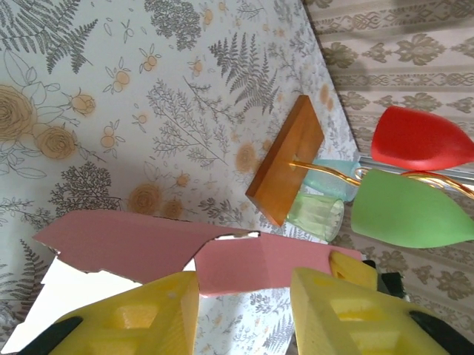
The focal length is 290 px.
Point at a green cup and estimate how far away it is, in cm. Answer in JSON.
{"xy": [316, 214], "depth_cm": 51.4}
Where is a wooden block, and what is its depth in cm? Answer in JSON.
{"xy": [272, 191], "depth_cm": 48.1}
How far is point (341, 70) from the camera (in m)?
0.59
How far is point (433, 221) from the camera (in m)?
0.29
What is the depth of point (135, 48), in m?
0.27
